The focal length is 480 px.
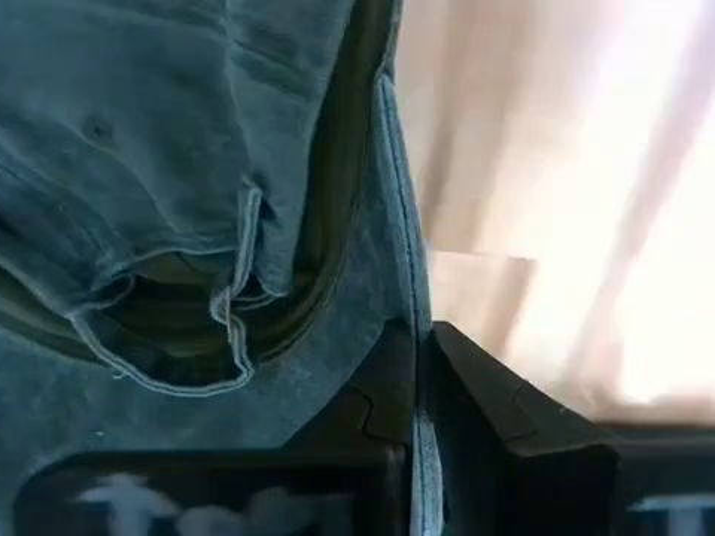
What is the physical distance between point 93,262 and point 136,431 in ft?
0.242

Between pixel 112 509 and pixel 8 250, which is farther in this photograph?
pixel 8 250

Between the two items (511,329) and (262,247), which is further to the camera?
(511,329)

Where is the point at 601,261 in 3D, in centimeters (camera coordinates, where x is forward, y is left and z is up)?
(19.8, -10.2, 0.3)

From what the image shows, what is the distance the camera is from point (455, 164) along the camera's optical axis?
6.85 inches

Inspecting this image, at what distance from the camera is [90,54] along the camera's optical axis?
152 mm

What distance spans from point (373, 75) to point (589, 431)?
0.117m

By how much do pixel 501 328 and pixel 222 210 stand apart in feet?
0.425

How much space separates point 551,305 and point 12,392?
0.226 metres

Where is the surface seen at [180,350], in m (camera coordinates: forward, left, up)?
(0.195, 0.069, -0.032)

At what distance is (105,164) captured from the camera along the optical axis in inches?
6.57

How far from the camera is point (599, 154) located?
6.79 inches

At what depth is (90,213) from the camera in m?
0.174

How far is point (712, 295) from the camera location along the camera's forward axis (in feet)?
0.687

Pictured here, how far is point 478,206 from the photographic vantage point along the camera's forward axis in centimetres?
18.3

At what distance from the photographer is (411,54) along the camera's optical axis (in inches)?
6.03

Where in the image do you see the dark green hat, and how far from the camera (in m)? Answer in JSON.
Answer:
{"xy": [133, 224], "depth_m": 0.175}

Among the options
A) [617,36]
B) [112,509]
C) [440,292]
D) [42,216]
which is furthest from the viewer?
[440,292]
